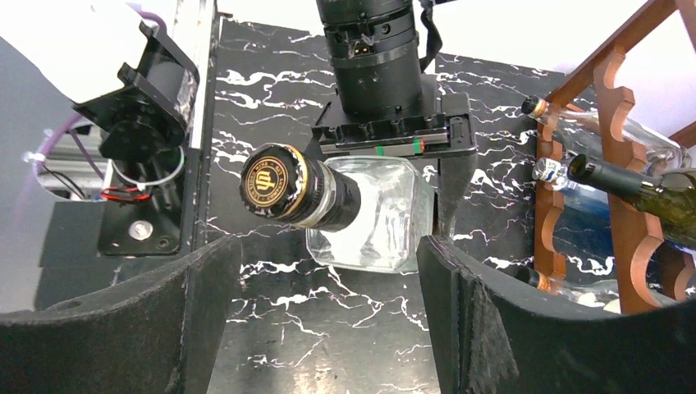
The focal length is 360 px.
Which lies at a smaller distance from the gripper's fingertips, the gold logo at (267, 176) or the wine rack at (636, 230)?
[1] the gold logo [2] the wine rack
1
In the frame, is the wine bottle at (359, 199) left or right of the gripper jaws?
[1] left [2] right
2
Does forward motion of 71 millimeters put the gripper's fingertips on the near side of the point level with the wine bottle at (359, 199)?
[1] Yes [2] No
2
